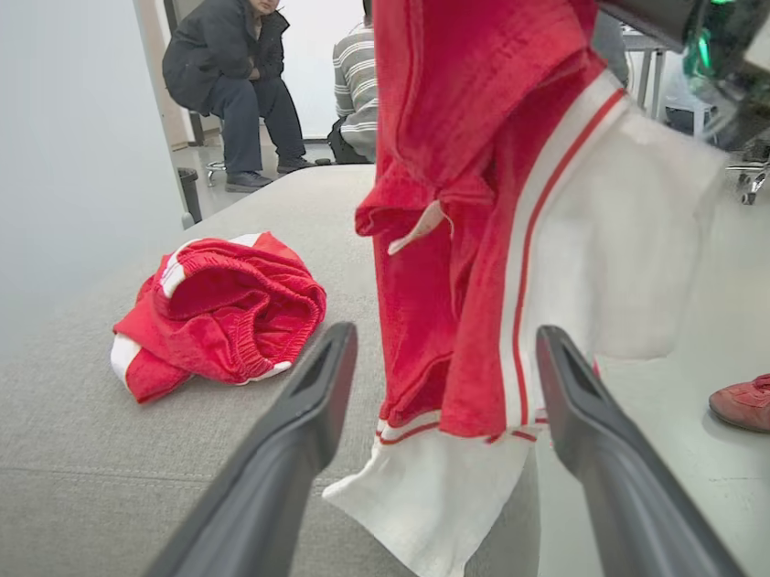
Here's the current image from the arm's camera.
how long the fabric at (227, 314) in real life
about 16.8 cm
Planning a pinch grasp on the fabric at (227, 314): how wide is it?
about 11.8 cm
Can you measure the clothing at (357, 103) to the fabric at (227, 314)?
about 174.2 cm
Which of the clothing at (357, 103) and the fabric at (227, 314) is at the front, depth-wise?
the fabric
